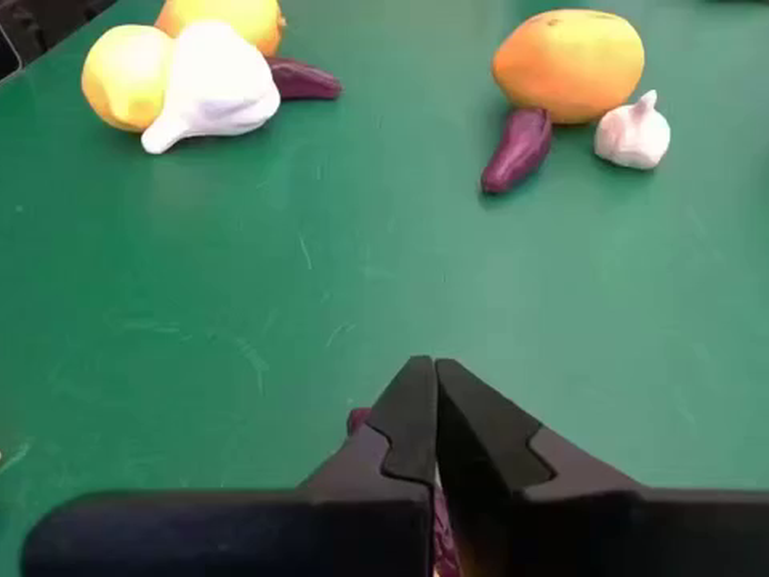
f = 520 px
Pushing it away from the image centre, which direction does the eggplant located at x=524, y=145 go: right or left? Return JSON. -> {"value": "right"}
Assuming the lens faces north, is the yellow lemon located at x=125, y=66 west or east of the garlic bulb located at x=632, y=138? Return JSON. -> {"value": "west"}
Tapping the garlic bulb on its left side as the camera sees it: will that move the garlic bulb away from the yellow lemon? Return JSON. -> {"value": "yes"}
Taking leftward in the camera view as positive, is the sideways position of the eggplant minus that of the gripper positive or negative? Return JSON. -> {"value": "negative"}
